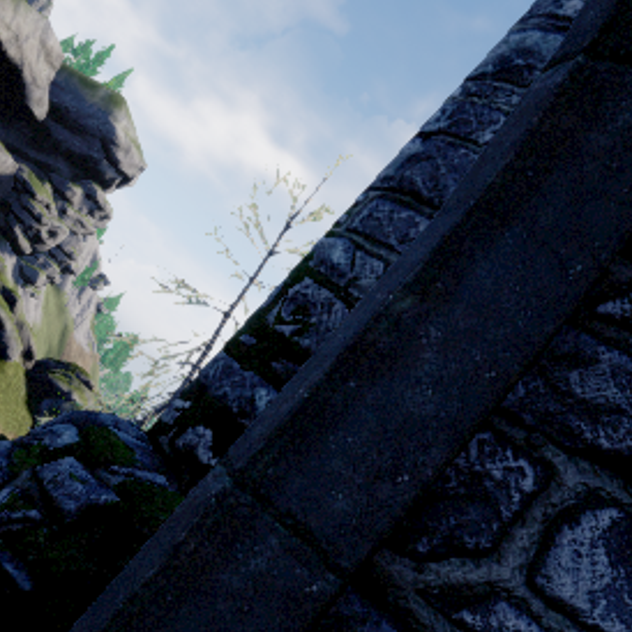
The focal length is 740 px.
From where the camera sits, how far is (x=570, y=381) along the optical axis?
1.95m

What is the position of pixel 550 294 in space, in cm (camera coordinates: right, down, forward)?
(57, -6, 195)

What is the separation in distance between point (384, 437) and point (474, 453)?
26 centimetres

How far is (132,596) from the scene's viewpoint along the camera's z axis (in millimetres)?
1736

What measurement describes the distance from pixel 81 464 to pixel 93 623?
2.90m

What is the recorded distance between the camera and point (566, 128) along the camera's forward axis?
200cm

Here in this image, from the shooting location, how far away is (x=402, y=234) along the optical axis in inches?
217

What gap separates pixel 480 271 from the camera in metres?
1.90

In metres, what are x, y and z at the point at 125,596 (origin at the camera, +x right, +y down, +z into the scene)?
(-0.47, 0.68, 1.75)

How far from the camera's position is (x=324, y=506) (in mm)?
1773

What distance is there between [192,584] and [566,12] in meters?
5.77

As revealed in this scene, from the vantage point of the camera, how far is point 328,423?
182 centimetres

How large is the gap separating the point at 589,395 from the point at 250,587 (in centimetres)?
93

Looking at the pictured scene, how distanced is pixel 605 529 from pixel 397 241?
3871mm

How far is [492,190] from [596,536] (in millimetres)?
868

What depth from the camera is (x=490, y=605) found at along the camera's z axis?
1.73 m

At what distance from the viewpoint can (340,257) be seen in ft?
18.3

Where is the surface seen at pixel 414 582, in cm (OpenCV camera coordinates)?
(22, 63, 181)
